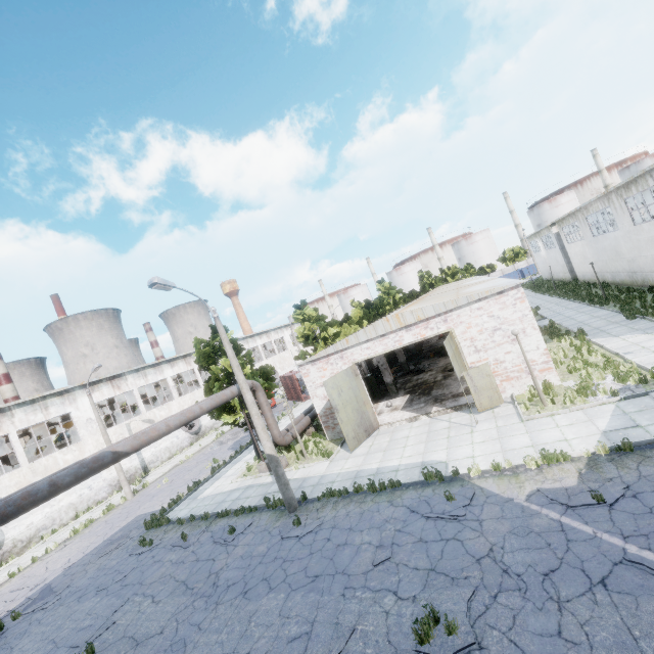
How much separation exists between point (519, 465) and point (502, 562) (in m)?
3.92

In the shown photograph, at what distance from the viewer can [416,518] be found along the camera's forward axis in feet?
32.8

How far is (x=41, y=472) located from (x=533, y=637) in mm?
31621

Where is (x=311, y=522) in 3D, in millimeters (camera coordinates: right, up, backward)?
(-584, -7214, -12055)

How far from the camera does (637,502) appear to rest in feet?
24.8

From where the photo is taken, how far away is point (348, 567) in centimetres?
912

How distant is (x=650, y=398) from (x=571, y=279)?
38.0 meters

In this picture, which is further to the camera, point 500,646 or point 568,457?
point 568,457

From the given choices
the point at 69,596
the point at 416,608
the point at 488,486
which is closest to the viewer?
the point at 416,608

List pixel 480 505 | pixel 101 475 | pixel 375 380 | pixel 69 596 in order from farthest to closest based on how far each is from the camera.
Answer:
pixel 101 475 > pixel 375 380 > pixel 69 596 > pixel 480 505

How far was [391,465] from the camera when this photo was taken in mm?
13852

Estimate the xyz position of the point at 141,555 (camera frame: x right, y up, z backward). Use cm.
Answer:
(-846, -1042, -1491)

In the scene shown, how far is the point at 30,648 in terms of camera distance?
11344mm

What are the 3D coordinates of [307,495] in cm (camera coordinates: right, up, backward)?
(-87, -734, -1427)

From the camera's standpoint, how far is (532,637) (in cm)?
578

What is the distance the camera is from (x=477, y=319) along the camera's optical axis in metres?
15.9

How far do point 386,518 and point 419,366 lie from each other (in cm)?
1876

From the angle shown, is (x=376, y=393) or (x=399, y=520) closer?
(x=399, y=520)

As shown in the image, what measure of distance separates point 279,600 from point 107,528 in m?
17.5

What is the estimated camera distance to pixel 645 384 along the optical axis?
12211 mm

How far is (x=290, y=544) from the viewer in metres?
11.3

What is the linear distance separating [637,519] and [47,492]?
15.0 metres

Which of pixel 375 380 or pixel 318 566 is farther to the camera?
pixel 375 380
